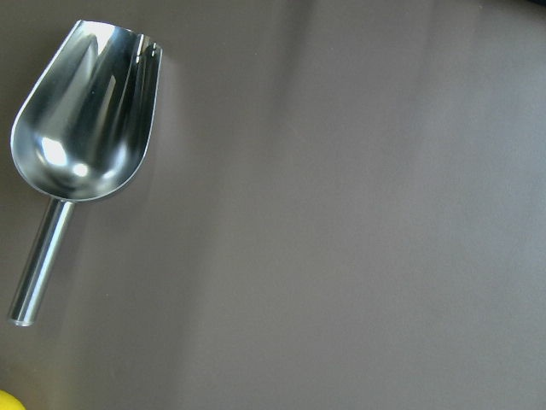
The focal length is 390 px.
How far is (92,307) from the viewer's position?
33.8 centimetres

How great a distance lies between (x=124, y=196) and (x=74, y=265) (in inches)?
2.85

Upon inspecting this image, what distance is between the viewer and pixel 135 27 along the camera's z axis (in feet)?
1.072

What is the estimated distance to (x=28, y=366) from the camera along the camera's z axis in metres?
0.338

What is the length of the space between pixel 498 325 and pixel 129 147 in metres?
0.353

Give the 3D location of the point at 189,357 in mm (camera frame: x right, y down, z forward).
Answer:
(-73, 133, 342)

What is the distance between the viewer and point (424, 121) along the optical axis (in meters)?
0.338

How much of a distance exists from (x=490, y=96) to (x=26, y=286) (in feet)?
1.317

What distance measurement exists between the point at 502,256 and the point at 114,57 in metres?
0.369

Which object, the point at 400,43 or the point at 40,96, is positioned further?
the point at 400,43

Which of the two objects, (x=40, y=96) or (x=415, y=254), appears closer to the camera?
(x=40, y=96)

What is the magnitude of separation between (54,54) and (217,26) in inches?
5.39

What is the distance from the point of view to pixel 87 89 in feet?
1.025

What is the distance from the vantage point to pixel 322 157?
13.26 inches

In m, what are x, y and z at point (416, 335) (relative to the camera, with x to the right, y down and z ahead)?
(0.126, 0.116, 0.347)

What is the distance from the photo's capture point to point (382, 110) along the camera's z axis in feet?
1.103

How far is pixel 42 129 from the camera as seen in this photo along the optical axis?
0.300m

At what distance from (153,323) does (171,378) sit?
0.051 metres

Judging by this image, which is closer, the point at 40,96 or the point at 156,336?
the point at 40,96

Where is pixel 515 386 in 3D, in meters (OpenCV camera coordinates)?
(0.217, 0.164, 0.352)

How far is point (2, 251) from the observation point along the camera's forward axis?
33.3 centimetres
